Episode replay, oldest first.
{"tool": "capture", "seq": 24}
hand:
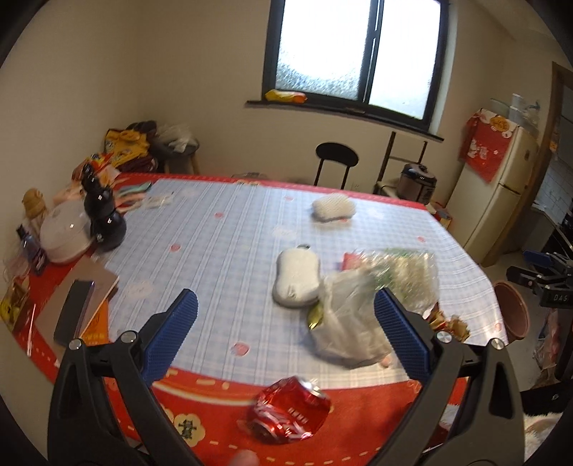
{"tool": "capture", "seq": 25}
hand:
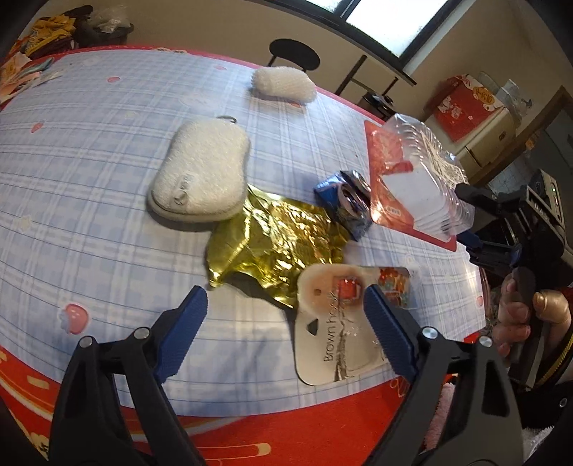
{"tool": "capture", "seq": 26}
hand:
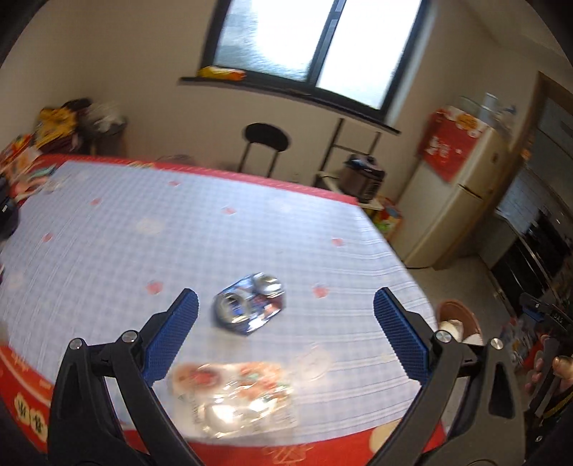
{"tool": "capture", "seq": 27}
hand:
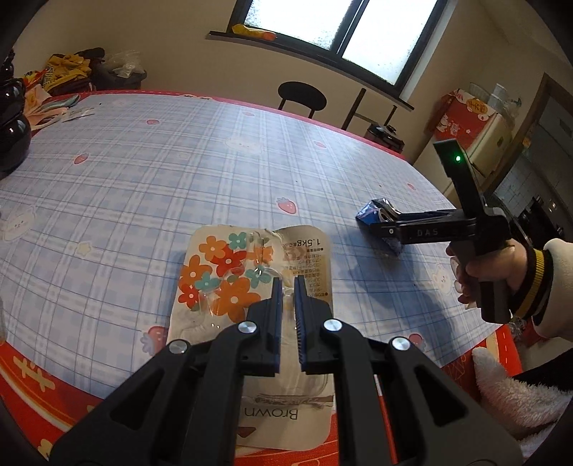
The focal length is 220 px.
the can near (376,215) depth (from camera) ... 285 mm.
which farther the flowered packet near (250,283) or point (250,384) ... The flowered packet near (250,283).
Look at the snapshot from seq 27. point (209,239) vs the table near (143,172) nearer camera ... Point (209,239).
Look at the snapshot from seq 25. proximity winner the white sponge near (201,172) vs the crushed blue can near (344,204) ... The white sponge.
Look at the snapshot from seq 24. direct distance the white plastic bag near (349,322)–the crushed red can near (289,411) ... 161 mm.
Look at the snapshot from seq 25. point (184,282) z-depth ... 155 mm.
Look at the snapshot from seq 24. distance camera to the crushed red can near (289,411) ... 225 mm.
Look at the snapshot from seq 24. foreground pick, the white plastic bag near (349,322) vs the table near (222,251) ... The white plastic bag.
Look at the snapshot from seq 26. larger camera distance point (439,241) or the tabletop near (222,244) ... Point (439,241).
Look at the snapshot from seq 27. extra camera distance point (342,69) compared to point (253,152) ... 770 mm.
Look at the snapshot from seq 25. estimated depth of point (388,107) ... 1064 mm.
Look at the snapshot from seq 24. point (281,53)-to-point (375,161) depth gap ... 449 mm.
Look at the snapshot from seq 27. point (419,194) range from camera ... 497 mm.
